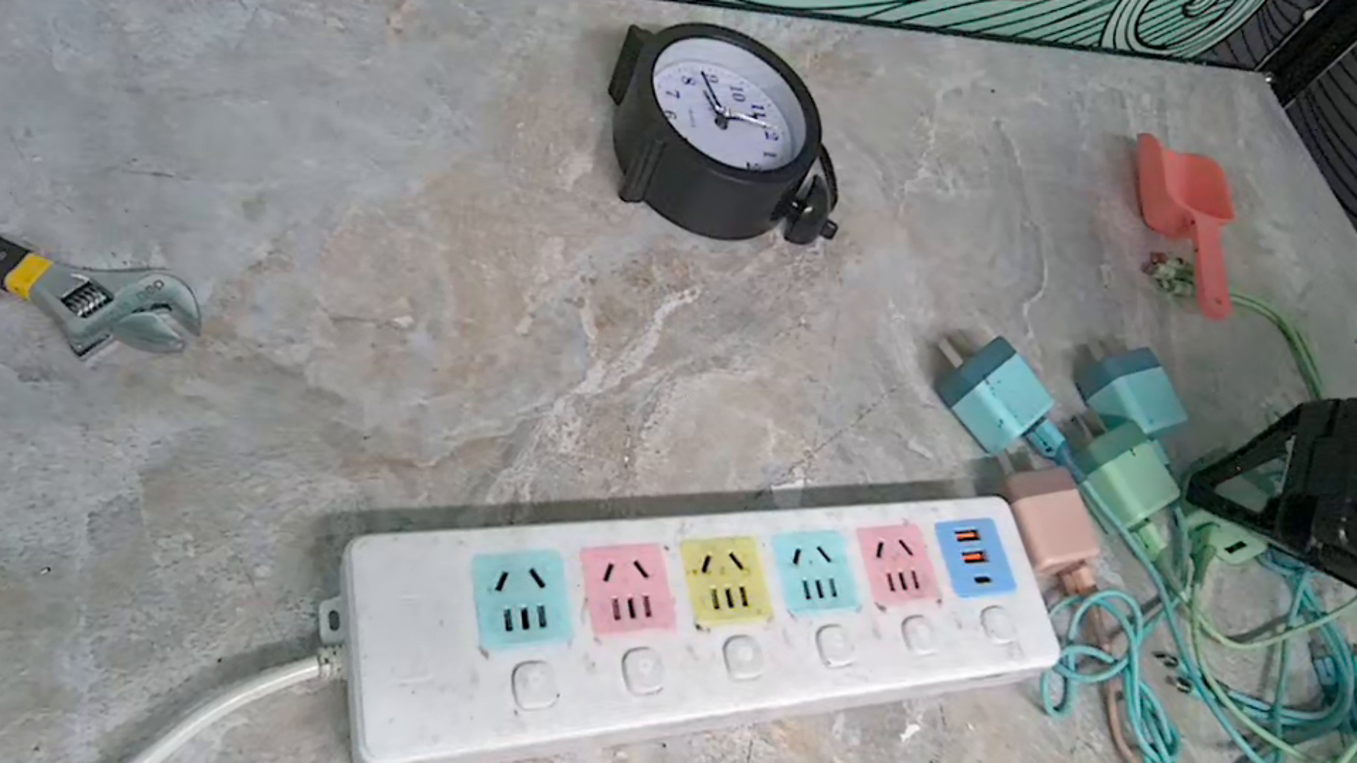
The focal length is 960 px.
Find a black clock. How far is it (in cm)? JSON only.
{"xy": [718, 142], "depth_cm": 49.8}
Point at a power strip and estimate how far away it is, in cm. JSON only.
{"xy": [538, 638], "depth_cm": 34.8}
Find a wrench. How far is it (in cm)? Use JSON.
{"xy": [132, 307], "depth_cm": 37.2}
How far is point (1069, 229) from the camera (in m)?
0.61
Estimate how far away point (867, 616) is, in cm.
39.9
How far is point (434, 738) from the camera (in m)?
0.32
